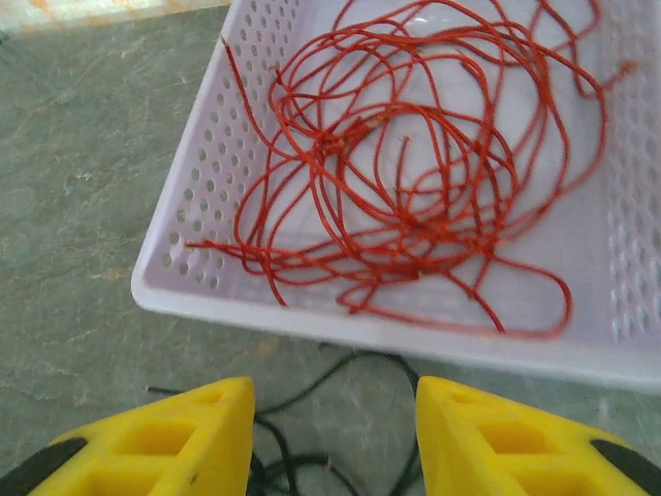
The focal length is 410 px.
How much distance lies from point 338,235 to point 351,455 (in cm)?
13.7

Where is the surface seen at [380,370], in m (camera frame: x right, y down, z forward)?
(0.028, 0.076, 0.243)

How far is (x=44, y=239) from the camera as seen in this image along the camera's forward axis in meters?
0.387

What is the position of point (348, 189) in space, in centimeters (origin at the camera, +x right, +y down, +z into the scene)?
(1.0, -3.9, 28.6)

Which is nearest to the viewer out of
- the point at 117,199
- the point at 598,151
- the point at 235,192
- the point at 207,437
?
the point at 207,437

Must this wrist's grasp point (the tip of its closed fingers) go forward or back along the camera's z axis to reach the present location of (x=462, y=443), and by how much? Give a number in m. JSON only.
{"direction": "back", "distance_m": 0.031}

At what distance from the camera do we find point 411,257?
0.254m

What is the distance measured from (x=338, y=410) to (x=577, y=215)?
18.1 cm

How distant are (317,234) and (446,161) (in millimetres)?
102

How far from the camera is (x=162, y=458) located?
59 millimetres

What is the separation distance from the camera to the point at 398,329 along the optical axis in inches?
6.56

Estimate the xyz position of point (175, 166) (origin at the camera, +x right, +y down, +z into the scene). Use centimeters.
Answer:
(-9.7, -4.7, 24.5)

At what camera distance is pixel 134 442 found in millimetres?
68

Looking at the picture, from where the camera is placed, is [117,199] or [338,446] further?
[117,199]

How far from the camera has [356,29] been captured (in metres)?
0.324

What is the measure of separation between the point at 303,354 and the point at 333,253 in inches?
2.74

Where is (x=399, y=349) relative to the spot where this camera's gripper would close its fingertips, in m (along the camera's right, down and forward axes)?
(0.026, 0.008, 0.073)

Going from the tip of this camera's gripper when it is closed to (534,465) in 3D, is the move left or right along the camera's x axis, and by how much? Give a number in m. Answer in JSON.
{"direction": "right", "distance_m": 0.028}

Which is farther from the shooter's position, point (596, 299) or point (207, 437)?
point (596, 299)

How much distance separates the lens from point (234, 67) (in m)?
0.281

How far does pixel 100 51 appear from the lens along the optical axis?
48.4 centimetres

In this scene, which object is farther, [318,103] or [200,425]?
[318,103]

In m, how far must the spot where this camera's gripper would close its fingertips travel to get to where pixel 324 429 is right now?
0.166

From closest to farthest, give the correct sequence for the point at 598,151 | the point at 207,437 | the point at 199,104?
the point at 207,437 < the point at 598,151 < the point at 199,104

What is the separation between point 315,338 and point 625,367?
11.8cm

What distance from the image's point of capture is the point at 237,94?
11.40 inches

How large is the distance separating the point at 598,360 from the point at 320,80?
0.288 meters
